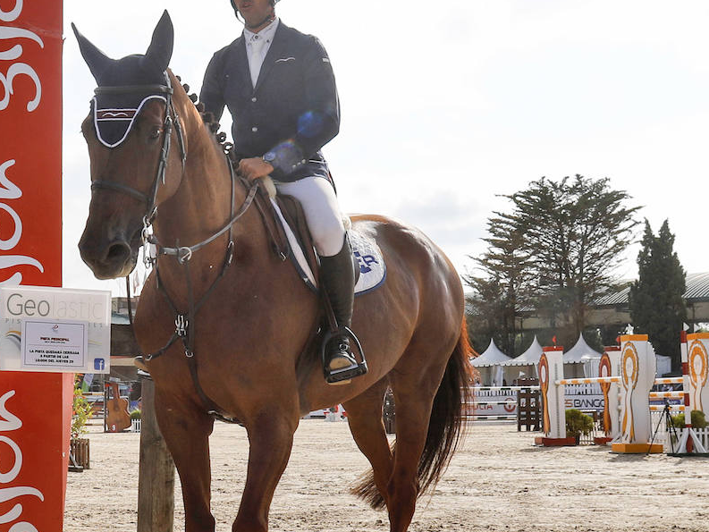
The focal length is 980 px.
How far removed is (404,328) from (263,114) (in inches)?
55.1

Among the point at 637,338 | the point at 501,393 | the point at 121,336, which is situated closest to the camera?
the point at 121,336

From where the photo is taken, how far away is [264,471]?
3.95 meters

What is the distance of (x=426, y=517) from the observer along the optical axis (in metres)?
9.59

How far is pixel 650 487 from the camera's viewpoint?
12.5 meters

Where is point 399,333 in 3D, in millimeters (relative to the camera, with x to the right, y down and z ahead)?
(239, 364, 5221)

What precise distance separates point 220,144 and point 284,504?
7399 mm

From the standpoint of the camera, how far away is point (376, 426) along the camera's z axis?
5851 mm

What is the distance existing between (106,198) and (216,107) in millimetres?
1573

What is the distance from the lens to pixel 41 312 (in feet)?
16.9

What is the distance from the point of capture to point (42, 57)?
5.85 metres

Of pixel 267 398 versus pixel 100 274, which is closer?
pixel 100 274

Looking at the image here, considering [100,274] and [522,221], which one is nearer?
[100,274]

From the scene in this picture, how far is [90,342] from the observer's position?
5.31 meters

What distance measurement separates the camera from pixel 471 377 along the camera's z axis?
6.67 m

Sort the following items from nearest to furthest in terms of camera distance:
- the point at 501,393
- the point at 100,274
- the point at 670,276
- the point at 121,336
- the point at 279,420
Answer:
the point at 100,274
the point at 279,420
the point at 121,336
the point at 501,393
the point at 670,276

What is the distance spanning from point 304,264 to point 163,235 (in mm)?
666

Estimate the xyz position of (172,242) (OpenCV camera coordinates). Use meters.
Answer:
(-0.75, -0.09, 4.03)

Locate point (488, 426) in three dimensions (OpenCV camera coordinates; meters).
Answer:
(4.64, 5.54, 33.67)

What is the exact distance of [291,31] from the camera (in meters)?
4.78

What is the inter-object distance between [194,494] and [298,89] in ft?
6.36

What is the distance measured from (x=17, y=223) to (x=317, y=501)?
660 centimetres

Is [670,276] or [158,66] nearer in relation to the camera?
[158,66]
